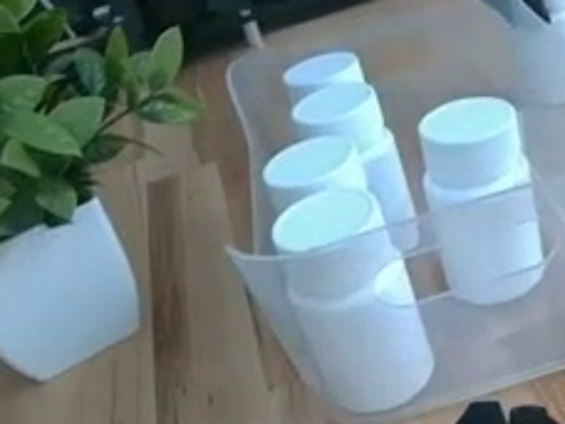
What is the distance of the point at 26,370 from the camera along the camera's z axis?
0.363 meters

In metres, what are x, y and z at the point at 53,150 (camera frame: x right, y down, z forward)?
(-0.075, -0.020, 0.291)

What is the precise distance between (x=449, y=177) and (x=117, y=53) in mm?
148

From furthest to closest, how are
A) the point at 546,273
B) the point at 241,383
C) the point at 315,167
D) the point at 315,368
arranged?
the point at 241,383, the point at 315,167, the point at 315,368, the point at 546,273

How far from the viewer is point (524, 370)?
27.0 centimetres

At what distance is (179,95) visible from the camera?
0.339 meters

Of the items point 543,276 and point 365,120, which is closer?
point 543,276

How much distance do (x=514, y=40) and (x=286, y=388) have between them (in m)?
0.199

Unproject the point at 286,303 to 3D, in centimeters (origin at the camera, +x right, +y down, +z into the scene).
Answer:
(0.2, 2.9, 25.4)

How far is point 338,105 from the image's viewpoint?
0.338 meters

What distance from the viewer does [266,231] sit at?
12.01 inches

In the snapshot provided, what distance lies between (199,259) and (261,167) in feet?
0.284

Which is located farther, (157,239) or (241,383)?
(157,239)

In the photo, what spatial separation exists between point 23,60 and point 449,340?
0.636 feet

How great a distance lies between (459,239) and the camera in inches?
9.34

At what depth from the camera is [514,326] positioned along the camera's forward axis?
259 millimetres

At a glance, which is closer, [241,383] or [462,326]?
[462,326]

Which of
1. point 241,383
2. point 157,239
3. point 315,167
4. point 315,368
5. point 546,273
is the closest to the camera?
point 546,273

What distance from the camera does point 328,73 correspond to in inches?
14.62

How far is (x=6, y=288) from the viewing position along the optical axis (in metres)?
0.332

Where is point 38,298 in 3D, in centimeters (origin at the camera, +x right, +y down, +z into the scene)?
(-9.6, 3.6, 34.2)

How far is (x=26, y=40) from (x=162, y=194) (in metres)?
0.163

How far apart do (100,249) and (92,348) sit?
0.053 metres
